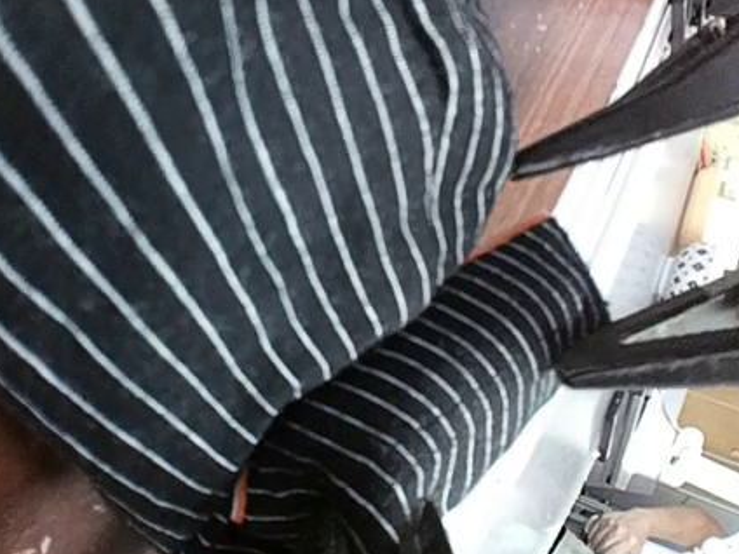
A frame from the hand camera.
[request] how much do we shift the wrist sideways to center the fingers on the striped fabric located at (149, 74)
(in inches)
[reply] 0.9 in left
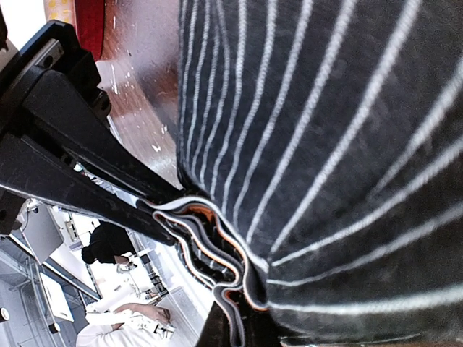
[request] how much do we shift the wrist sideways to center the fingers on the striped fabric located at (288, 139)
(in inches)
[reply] 0.4 in right
